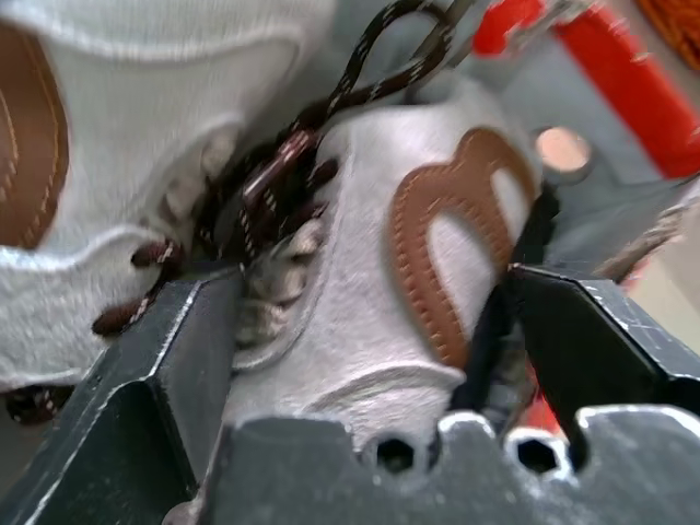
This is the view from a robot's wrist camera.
Input: Say the depth of the surface at [182, 368]. A rough figure will do.
Output: 66 mm
Input: Say the depth of the surface at [231, 72]. A rough figure will do.
Output: 92 mm
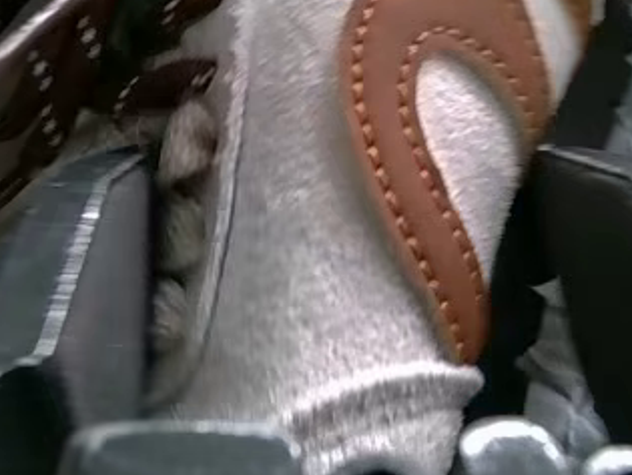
Input: Say the depth of the surface at [251, 355]. A rough figure will do.
Output: 80 mm
Input: Say the depth of the surface at [344, 21]. A rough figure will do.
Output: 84 mm
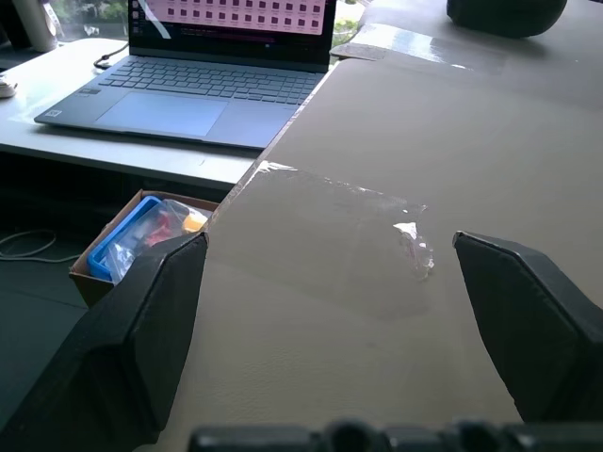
Input: Say the depth of the surface at [293, 344]. A rough figure will do.
Output: 111 mm
Input: Say the depth of the surface at [405, 59]. A rough figure will do.
Output: 315 mm
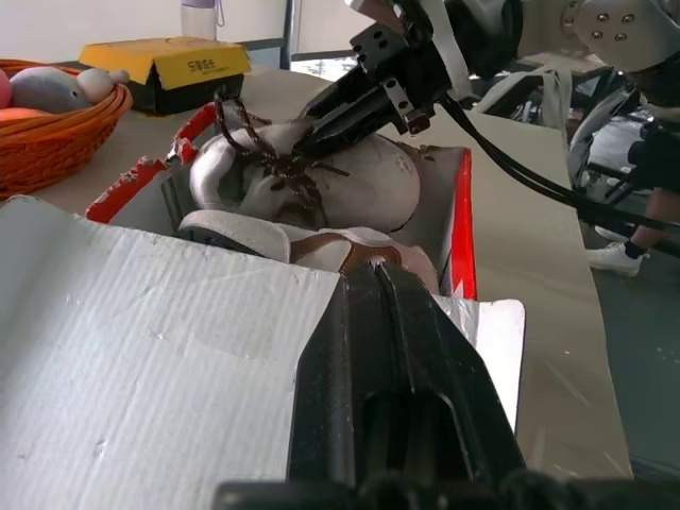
Input: Say the depth of the surface at [330, 183]. A rough figure will do.
Output: 260 mm
Input: Say the depth of the surface at [300, 206]. A rough figure will do.
Output: 255 mm
